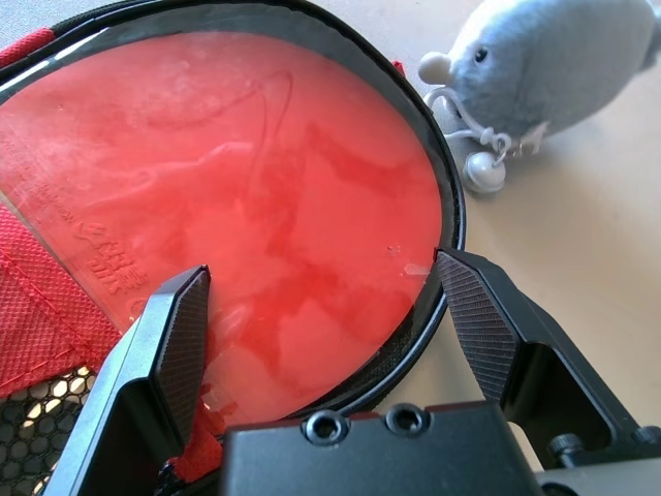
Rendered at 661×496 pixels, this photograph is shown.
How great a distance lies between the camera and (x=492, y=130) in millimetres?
182

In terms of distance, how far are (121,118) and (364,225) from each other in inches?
3.41

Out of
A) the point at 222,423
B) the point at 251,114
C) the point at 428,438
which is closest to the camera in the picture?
the point at 428,438

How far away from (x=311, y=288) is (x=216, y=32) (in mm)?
113

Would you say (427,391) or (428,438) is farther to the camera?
(427,391)

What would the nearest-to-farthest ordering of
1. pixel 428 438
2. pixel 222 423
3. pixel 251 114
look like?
pixel 428 438 < pixel 222 423 < pixel 251 114

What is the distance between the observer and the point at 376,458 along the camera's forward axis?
0.182 feet

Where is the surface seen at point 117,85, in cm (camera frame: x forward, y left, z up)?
(13.6, 7.0, 5.5)

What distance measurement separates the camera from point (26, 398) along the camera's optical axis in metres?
0.098

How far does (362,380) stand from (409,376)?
0.086 ft

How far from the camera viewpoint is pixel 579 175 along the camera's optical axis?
0.614 ft

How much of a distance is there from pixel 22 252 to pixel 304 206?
80 mm

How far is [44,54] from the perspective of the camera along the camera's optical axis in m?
0.136

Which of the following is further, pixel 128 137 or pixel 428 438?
pixel 128 137

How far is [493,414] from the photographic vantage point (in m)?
0.060

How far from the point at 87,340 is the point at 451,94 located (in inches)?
6.77

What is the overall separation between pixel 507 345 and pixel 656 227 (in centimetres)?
15.9

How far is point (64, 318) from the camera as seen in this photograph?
104mm

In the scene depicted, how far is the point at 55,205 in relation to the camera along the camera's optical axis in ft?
0.368

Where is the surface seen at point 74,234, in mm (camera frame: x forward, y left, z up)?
(111, 69, 4)

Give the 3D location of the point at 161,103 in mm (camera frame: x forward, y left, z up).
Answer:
(137, 56, 49)

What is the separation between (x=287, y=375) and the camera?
0.113m
